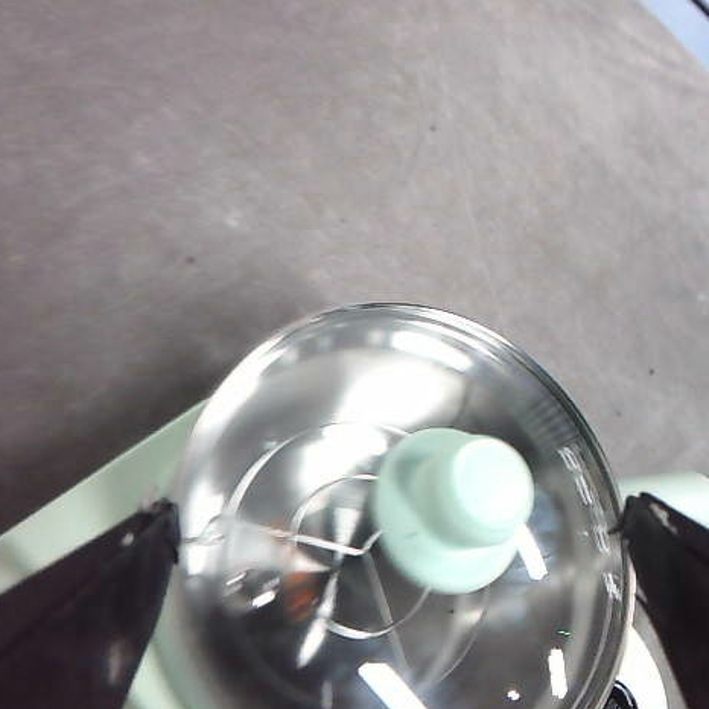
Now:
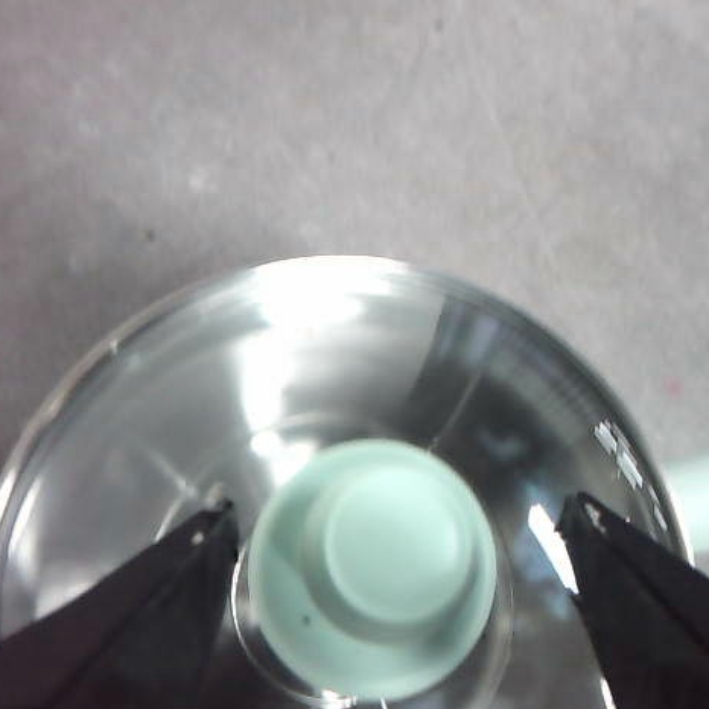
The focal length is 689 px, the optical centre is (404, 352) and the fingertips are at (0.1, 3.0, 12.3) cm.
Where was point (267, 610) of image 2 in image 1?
[386, 527]
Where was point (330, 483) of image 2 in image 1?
[442, 445]
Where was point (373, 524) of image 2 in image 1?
[478, 469]
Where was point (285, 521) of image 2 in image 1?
[402, 470]
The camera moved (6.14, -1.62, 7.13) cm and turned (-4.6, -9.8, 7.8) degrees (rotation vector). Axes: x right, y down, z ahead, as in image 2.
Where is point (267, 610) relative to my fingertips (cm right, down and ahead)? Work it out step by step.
In image 1: (386, 527)
Lens distortion: small
Corrected for the turn = (386, 527) rotated by (4.6, 9.8, -7.8) degrees = (524, 464)
Parallax in x = 524 - 267 = 257 px
Pixels from centre = 524 - 404 = 120 px
Depth = (focal length * move right - pixels from centre * move ahead) / parallax = (689 * 6.14 - 120 * 7.13) / 257 = (4230.46 - 855.6) / 257 = 3374.86 / 257 = 13.1 cm
Right of the camera = (x - centre x) * depth / focal length = (267 - 404) * 13.1 / 689 = -2.6 cm
Down from the camera = (y - centre y) * depth / focal length = (610 - 352) * 13.1 / 689 = 4.9 cm
From the fingertips = (right, down, depth) - fingertips = (-2.6, 4.9, 13.1) - (0.1, 3.0, 12.3) = (-2.7, 1.9, 0.8) cm
Between the fingers? no
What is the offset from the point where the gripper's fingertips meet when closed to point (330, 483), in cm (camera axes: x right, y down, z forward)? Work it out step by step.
In image 1: (442, 445)
Lens distortion: small
Corrected for the turn = (442, 445) rotated by (4.6, 9.8, -7.8) degrees = (570, 377)
Parallax in x = 570 - 330 = 240 px
Pixels from centre = 570 - 404 = 166 px
Depth = (focal length * move right - pixels from centre * move ahead) / parallax = (689 * 6.14 - 166 * 7.13) / 240 = (4230.46 - 1183.58) / 240 = 3046.88 / 240 = 12.7 cm
Right of the camera = (x - centre x) * depth / focal length = (330 - 404) * 12.7 / 689 = -1.4 cm
Down from the camera = (y - centre y) * depth / focal length = (483 - 352) * 12.7 / 689 = 2.4 cm
From the fingertips = (right, down, depth) - fingertips = (-1.4, 2.4, 12.7) - (0.1, 3.0, 12.3) = (-1.5, -0.6, 0.4) cm
Between the fingers? maybe
